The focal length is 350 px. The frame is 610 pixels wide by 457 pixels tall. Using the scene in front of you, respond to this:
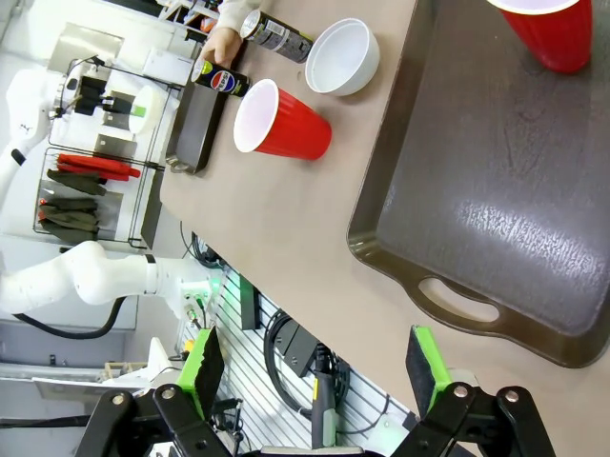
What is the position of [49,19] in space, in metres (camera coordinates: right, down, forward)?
(-2.713, -2.258, 2.315)

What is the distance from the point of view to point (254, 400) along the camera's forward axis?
78.1cm

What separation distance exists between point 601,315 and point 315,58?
456 millimetres

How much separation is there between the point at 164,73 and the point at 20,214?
89.64 inches

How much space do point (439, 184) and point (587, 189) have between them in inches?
5.89

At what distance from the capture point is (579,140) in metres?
0.223

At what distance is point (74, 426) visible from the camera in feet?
1.415

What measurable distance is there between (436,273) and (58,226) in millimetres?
4074

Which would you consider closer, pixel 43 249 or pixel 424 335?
pixel 424 335

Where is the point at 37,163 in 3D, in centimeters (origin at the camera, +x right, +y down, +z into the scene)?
(-291.8, -78.3, 283.7)

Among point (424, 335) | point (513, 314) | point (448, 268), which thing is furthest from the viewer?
point (448, 268)

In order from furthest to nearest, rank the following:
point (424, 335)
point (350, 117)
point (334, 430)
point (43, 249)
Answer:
point (43, 249) → point (334, 430) → point (350, 117) → point (424, 335)

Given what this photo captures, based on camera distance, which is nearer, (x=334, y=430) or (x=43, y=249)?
(x=334, y=430)

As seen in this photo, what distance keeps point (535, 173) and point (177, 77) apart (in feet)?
12.932

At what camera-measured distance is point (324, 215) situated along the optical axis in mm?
455

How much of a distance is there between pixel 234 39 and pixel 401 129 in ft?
1.640

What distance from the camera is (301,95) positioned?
1.726 feet

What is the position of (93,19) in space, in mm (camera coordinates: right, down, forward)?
(-2267, -2278, 2606)

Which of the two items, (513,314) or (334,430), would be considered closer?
(513,314)

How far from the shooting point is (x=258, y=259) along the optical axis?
561mm

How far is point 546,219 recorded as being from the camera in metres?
0.246

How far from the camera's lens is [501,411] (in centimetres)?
7.8

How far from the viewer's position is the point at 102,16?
2.644 metres
